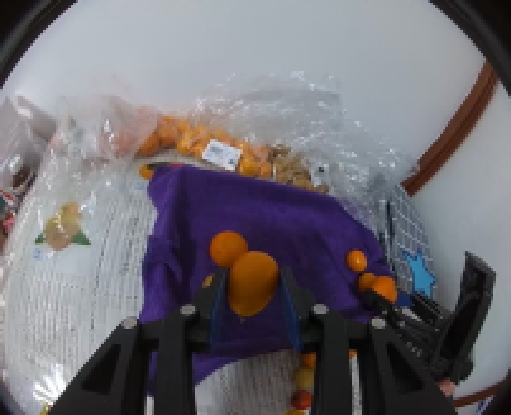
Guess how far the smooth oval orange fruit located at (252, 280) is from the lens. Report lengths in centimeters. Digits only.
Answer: 10.8
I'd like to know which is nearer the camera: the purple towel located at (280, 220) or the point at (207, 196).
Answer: point at (207, 196)
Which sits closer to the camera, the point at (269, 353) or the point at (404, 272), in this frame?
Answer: point at (269, 353)
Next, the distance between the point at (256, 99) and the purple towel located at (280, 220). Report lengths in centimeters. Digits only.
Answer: 22.0
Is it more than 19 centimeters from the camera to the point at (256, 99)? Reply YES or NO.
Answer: YES
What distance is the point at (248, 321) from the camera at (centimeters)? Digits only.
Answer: 18.0
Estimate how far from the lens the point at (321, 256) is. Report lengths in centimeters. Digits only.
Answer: 27.1
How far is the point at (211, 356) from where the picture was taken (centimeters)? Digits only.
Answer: 12.2
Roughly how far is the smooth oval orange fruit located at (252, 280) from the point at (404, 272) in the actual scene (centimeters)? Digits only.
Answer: 38.1
